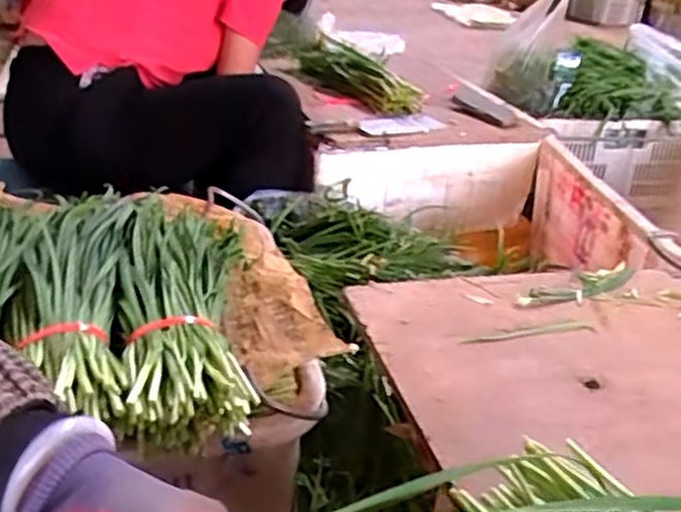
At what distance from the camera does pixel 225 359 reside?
630 millimetres

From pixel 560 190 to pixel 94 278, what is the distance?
105.8 centimetres

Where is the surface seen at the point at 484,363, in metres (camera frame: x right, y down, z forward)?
(0.156, 0.117, 0.754)

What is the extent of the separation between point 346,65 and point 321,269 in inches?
26.69

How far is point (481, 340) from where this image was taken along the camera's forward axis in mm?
797

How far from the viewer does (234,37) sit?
1586mm

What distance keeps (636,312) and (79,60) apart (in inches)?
43.99

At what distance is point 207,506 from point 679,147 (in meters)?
1.566

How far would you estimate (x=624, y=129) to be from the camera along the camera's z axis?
5.426 feet

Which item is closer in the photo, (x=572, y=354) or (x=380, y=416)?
(x=572, y=354)

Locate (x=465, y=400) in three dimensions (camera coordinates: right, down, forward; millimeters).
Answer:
(125, 144, 695)

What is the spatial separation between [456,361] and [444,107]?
3.017 ft

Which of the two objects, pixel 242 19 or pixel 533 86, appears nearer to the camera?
pixel 242 19

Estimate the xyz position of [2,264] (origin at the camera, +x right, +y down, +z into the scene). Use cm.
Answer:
(-37.5, 1.0, 77.2)

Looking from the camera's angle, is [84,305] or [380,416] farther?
[380,416]

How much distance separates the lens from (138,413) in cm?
58.0

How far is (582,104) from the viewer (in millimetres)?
1693

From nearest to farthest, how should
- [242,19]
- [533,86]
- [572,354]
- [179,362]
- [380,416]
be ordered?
[179,362], [572,354], [380,416], [242,19], [533,86]

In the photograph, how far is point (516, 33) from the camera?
6.254 ft

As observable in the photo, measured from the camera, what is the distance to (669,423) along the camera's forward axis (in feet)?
2.246

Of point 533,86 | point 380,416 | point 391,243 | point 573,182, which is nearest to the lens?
point 380,416

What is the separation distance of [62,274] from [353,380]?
48.5 cm

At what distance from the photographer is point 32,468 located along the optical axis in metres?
0.373
